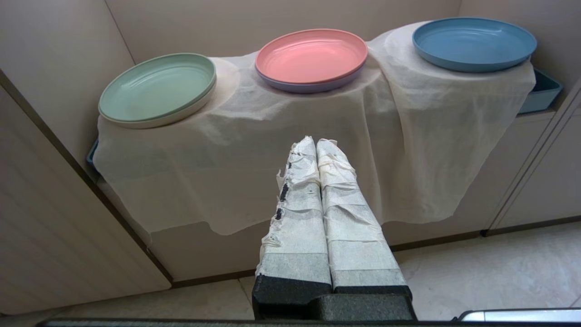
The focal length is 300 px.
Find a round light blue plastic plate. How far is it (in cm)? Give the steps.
Location: (162, 85)
Edge pixels: (98, 107), (214, 68)
Size in the image = √((214 − 98)² + (107 − 68)²) = 122 px
Physical size ≈ 19.6 cm
Depth = focal length × physical size ÷ size in the image = 300 × 19.6 ÷ 122 = 48.2 cm
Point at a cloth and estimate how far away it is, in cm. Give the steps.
Location: (188, 170)
Edge pixels: (99, 142), (513, 117)
Size in the image = √((513 − 99)² + (142 − 117)²) = 415 px
Physical size ≈ 68.2 cm
Depth = focal length × physical size ÷ size in the image = 300 × 68.2 ÷ 415 = 49.3 cm
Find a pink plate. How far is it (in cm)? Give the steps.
Location: (313, 56)
Edge pixels: (256, 58), (367, 54)
Size in the image = √((367 − 256)² + (58 − 54)²) = 111 px
Physical size ≈ 20.2 cm
Depth = focal length × physical size ÷ size in the image = 300 × 20.2 ÷ 111 = 54.6 cm
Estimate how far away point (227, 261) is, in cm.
71.9
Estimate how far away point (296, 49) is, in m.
0.585
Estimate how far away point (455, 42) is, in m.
0.570
